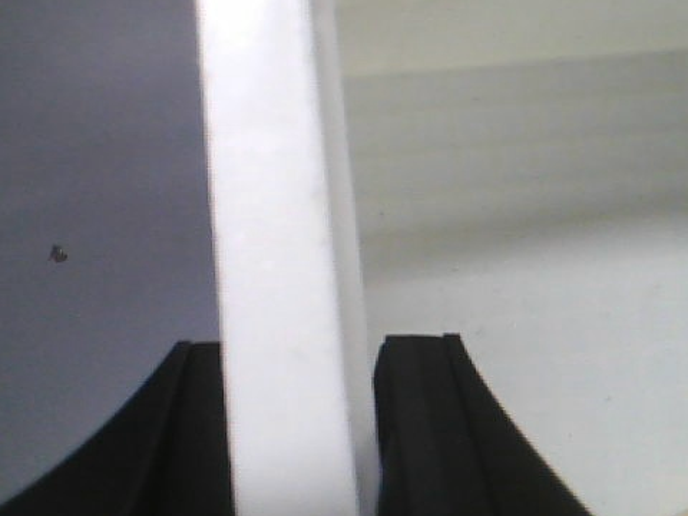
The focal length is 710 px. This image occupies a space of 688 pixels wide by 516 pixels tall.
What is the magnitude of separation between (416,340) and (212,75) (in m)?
0.05

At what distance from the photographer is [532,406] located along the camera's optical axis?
305mm

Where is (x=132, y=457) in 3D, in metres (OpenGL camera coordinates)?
(-0.025, -0.023, -0.084)

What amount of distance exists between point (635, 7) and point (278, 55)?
24.4 cm

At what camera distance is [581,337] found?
31.1cm

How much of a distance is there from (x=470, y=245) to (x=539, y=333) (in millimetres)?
47

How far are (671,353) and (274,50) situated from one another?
0.908 ft

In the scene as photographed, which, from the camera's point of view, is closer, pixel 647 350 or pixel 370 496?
pixel 370 496

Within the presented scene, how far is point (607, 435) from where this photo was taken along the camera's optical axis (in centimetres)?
30.6

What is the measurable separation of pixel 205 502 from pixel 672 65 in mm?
329

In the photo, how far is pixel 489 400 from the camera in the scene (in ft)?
0.32

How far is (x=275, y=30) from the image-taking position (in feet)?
0.31

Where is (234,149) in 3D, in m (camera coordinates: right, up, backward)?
(-0.014, 0.014, -0.091)

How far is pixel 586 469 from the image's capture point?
0.990 feet

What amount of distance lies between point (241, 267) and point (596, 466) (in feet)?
0.84

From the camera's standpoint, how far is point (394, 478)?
86mm

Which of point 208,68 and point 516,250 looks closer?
point 208,68

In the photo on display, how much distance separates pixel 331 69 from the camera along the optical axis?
99 mm

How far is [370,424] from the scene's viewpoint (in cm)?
9.5

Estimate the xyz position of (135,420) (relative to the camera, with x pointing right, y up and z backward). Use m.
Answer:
(-0.027, -0.021, -0.093)
